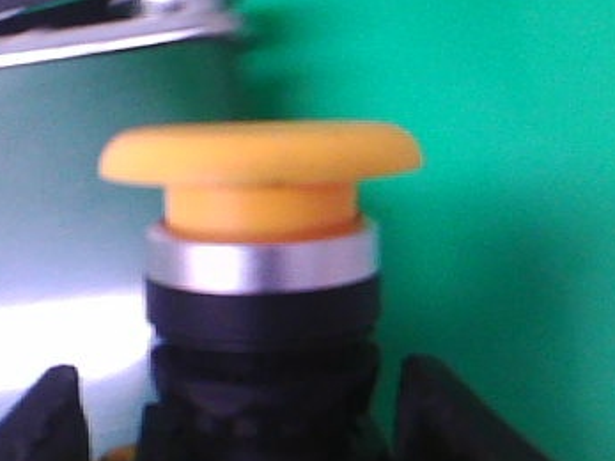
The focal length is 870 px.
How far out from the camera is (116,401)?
0.172 metres

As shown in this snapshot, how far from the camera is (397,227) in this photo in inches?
9.77

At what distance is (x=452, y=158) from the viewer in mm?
252

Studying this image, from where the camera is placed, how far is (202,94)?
0.586 feet

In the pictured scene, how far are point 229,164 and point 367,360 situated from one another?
3.0 centimetres

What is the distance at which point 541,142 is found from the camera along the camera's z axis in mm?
255

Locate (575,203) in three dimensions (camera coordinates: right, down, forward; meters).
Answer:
(0.075, -0.008, 0.253)

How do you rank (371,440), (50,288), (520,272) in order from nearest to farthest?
(371,440), (50,288), (520,272)

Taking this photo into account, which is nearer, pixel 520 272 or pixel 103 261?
pixel 103 261

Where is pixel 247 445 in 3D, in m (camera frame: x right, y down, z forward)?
(-0.007, 0.024, 0.097)

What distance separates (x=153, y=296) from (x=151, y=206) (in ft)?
0.249

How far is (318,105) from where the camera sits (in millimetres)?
250

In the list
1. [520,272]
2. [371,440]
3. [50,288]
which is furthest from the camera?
[520,272]

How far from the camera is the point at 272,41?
0.819 ft

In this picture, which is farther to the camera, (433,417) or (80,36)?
(80,36)

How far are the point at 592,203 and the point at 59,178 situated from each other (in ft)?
0.501

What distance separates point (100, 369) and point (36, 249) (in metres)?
0.028

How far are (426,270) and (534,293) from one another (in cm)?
3.0

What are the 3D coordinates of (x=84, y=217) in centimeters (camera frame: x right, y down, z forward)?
(-4.5, -0.3, 17.5)

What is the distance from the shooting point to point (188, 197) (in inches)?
3.80

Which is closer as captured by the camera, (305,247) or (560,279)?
(305,247)

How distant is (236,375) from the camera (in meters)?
0.097
